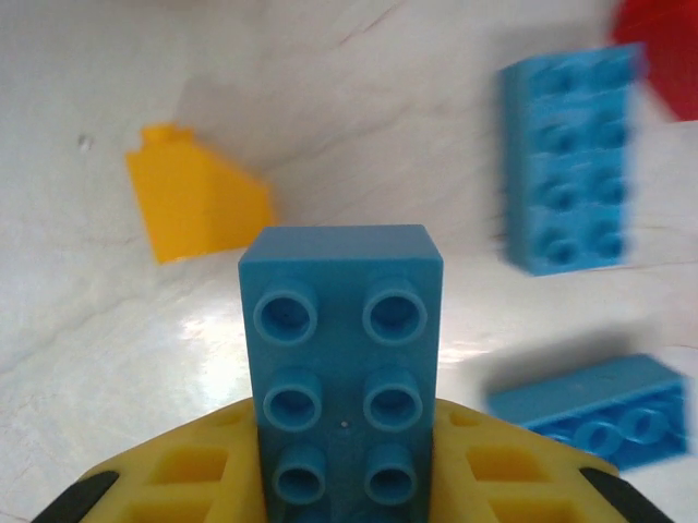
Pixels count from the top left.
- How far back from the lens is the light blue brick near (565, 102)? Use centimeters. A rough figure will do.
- Approximately 12 cm
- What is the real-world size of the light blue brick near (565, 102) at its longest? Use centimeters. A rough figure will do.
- Approximately 6 cm
